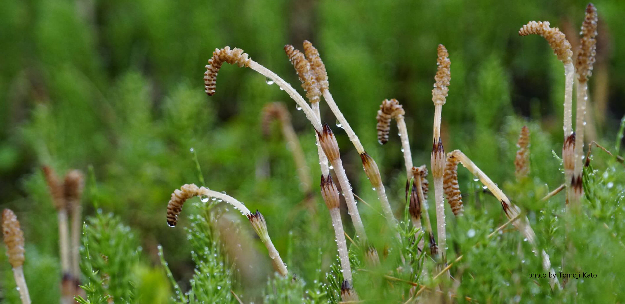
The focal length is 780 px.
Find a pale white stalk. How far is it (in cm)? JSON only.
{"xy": [319, 130], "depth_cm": 35.1}
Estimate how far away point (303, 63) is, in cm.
35.3
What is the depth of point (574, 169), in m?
0.331
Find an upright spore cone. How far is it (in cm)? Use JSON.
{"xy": [587, 44], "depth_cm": 31.5}
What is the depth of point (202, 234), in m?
0.383
